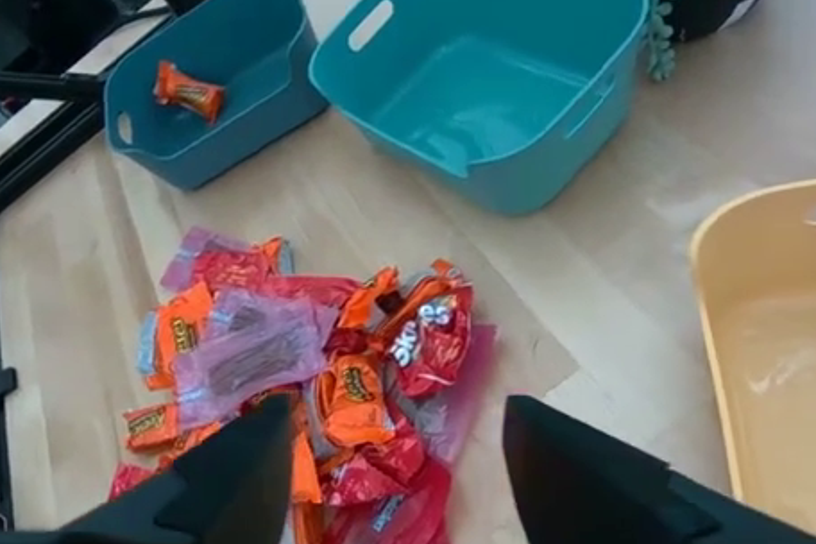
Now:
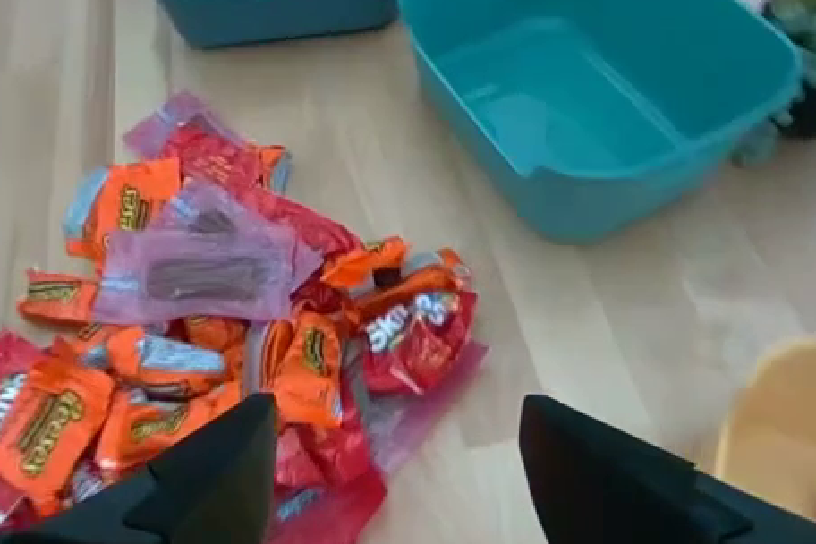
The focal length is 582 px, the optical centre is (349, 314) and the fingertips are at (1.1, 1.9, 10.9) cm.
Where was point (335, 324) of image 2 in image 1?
[367, 358]
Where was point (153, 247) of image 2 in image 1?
[207, 357]
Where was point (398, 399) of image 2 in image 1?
[438, 398]
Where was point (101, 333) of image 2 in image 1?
[190, 439]
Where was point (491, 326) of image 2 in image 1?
[494, 307]
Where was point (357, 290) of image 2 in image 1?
[372, 324]
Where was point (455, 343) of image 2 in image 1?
[461, 332]
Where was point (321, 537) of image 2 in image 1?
[414, 534]
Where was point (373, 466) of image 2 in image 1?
[433, 458]
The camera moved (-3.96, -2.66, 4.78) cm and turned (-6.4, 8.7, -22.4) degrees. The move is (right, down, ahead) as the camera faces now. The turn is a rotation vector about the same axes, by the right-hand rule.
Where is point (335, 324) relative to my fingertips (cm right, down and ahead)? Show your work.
Same point in image 1: (367, 358)
Lens distortion: small
Corrected for the turn = (367, 358) rotated by (6.4, -8.7, 22.4) degrees = (275, 281)
Parallax in x = 275 - 335 = -60 px
Pixels from centre = 275 - 349 = -74 px
Depth = (focal length × move right - pixels from centre × move ahead) / parallax = (582 × (-3.96) - (-74) × 4.78) / (-60) = (-2304.72 - (-353.72)) / (-60) = -1951 / (-60) = 32.5 cm
Right of the camera = (x - centre x) × depth / focal length = (335 - 349) × 32.5 / 582 = -0.8 cm
Down from the camera = (y - centre y) × depth / focal length = (324 - 314) × 32.5 / 582 = 0.6 cm
Offset = (right, down, depth) - fingertips = (-0.8, 0.6, 32.5) - (1.1, 1.9, 10.9) = (-1.9, -1.3, 21.6) cm
Between the fingers? no
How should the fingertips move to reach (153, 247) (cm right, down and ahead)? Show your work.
Same point in image 1: (207, 357)
Lens distortion: small
Corrected for the turn = (207, 357) rotated by (6.4, -8.7, 22.4) degrees = (117, 216)
Parallax in x = 117 - 153 = -36 px
Pixels from centre = 117 - 349 = -232 px
Depth = (focal length × move right - pixels from centre × move ahead) / parallax = (582 × (-3.96) - (-232) × 4.78) / (-36) = (-2304.72 - (-1108.96)) / (-36) = -1195.76 / (-36) = 33.2 cm
Right of the camera = (x - centre x) × depth / focal length = (153 - 349) × 33.2 / 582 = -11.2 cm
Down from the camera = (y - centre y) × depth / focal length = (247 - 314) × 33.2 / 582 = -3.8 cm
Offset = (right, down, depth) - fingertips = (-11.2, -3.8, 33.2) - (1.1, 1.9, 10.9) = (-12.3, -5.7, 22.3) cm
Between the fingers? no
